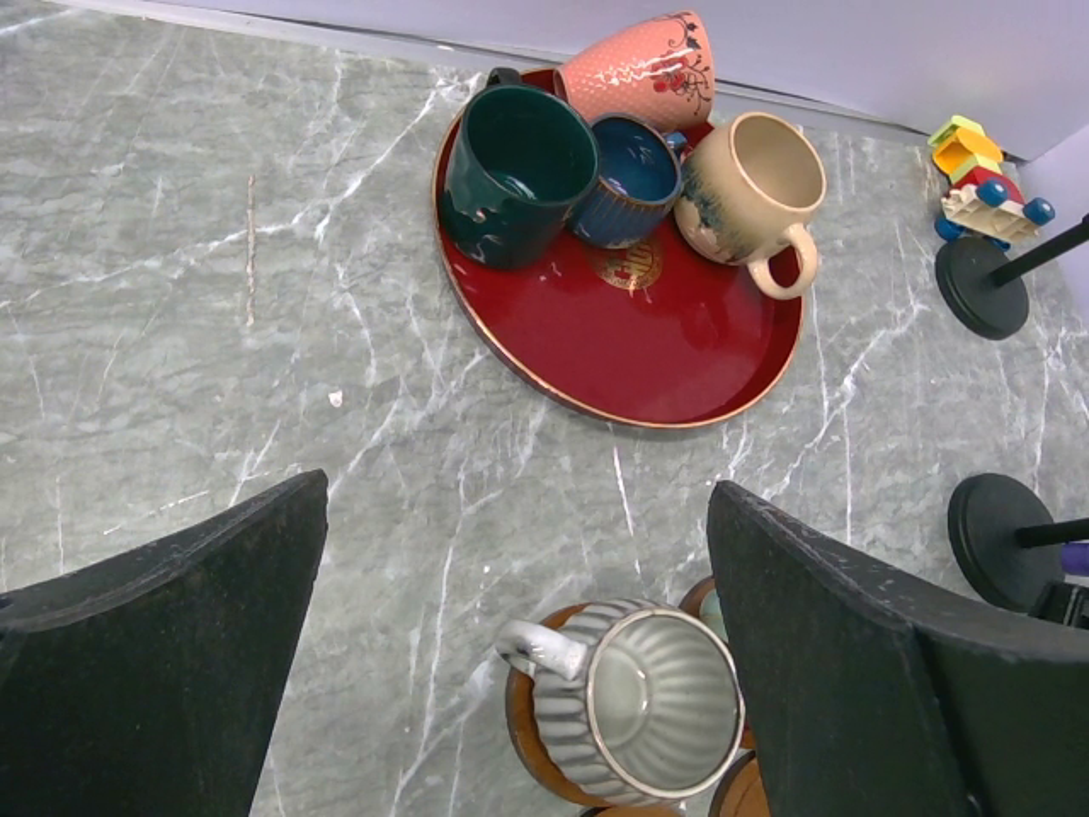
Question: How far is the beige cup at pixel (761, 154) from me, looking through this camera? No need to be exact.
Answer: 50 cm.

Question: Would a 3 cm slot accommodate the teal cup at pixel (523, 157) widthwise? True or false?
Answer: False.

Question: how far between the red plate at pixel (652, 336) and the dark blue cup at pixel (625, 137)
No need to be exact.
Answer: 14 cm.

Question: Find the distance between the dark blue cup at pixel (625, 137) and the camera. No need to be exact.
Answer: 48 cm.

